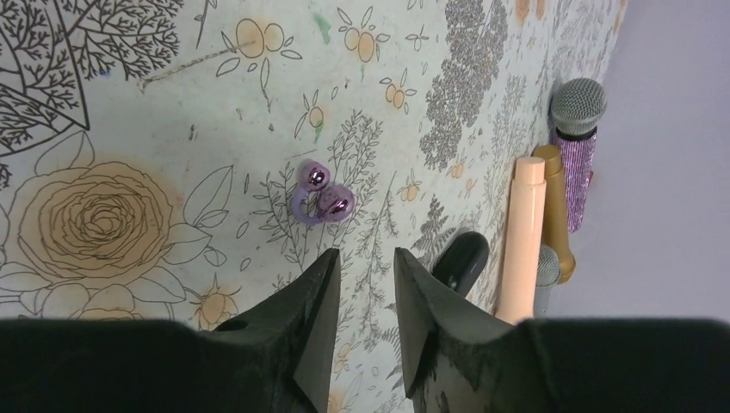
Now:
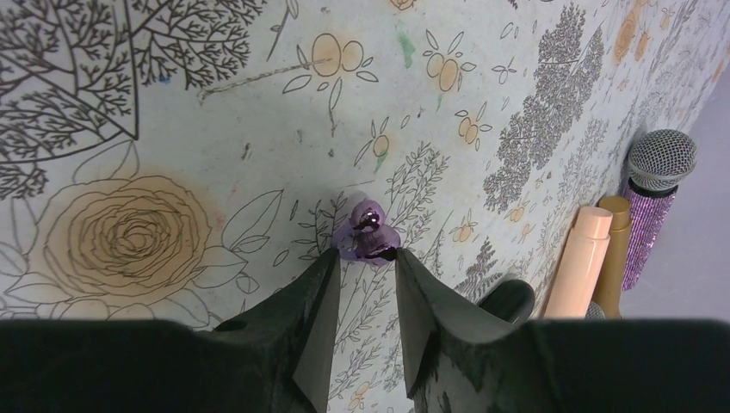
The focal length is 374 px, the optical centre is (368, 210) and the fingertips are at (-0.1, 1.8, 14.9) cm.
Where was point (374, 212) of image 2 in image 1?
[324, 175]
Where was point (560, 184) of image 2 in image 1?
[493, 139]
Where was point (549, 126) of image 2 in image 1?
[470, 86]
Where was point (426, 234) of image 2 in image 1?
[375, 196]
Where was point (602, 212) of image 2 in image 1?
[536, 160]
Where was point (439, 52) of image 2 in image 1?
[353, 26]
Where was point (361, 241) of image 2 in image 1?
[315, 207]
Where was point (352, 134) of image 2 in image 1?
[287, 108]
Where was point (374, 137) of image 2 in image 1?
[308, 109]
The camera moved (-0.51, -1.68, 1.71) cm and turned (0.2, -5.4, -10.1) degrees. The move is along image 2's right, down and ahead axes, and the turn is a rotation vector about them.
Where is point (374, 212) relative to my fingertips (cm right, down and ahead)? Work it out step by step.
Same point in image 1: (324, 175)
Lens distortion: small
Without the rotation = (324, 175) rotated by (-0.2, 5.4, 10.1) degrees = (366, 172)
Shift in y = 172 - 212 = -40 px
Pixels from centre = 172 - 210 = -38 px
Depth = (focal length * move down - pixels from centre * move ahead) / shift = (374 * (-1.68) - (-38) * 1.71) / (-40) = (-628.32 - (-64.98)) / (-40) = -563.34 / (-40) = 14.1 cm
Right of the camera = (x - centre x) * depth / focal length = (374 - 368) * 14.1 / 374 = 0.2 cm
Down from the camera = (y - centre y) * depth / focal length = (212 - 210) * 14.1 / 374 = 0.1 cm
From the fingertips = (right, down, depth) - fingertips = (0.2, 0.1, 14.1) - (-0.1, 1.8, 14.9) = (0.3, -1.7, -0.8) cm
Between the fingers? maybe
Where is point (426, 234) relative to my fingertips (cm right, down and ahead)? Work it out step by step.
Same point in image 1: (375, 196)
Lens distortion: small
Without the rotation = (375, 196) rotated by (-0.2, 5.4, 10.1) degrees = (412, 202)
Shift in y = 202 - 234 = -32 px
Pixels from centre = 202 - 210 = -8 px
Depth = (focal length * move down - pixels from centre * move ahead) / shift = (374 * (-1.68) - (-8) * 1.71) / (-32) = (-628.32 - (-13.68)) / (-32) = -614.64 / (-32) = 19.2 cm
Right of the camera = (x - centre x) * depth / focal length = (426 - 368) * 19.2 / 374 = 3.0 cm
Down from the camera = (y - centre y) * depth / focal length = (234 - 210) * 19.2 / 374 = 1.2 cm
From the fingertips = (right, down, depth) - fingertips = (3.0, 1.2, 19.2) - (-0.1, 1.8, 14.9) = (3.1, -0.6, 4.3) cm
Between the fingers? no
